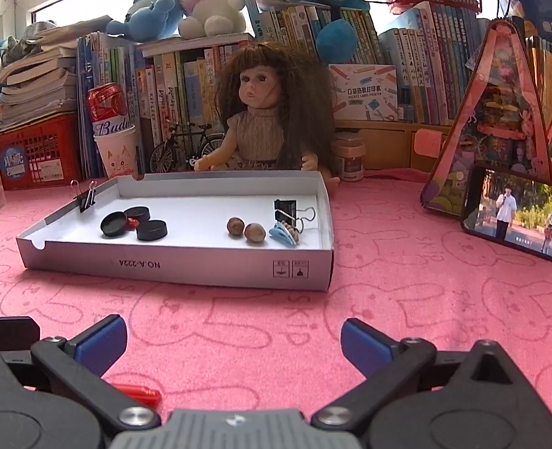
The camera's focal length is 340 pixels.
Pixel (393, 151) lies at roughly 55.2 cm from the camera.
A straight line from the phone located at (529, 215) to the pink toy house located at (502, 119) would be 11.5 cm long.
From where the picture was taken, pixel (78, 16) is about 69.0 cm away.
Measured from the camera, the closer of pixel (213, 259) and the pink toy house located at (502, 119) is pixel (213, 259).
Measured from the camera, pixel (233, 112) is 52.3 cm away.
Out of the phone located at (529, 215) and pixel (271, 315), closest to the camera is pixel (271, 315).
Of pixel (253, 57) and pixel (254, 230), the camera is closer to pixel (254, 230).
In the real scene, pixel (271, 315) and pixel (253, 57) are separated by 36.7 cm, point to point.
